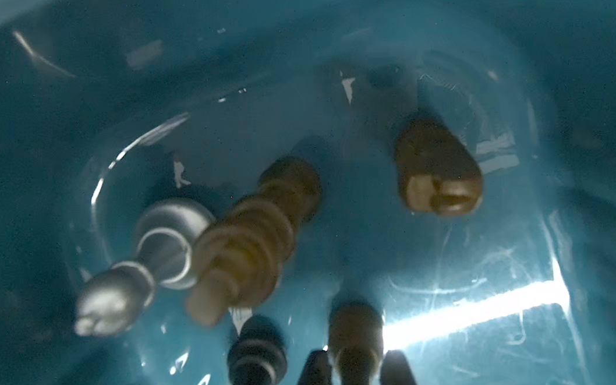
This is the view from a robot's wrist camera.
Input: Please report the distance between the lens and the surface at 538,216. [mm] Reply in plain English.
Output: 100mm or so.
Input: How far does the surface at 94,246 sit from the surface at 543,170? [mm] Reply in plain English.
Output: My estimate is 129mm.
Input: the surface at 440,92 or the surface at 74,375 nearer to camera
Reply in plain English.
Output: The surface at 440,92, I think.
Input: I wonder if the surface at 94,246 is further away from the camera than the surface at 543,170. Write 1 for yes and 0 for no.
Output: 1
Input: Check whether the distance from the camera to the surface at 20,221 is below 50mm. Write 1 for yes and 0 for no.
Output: 0
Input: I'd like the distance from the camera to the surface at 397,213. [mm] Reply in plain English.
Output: Roughly 108mm.
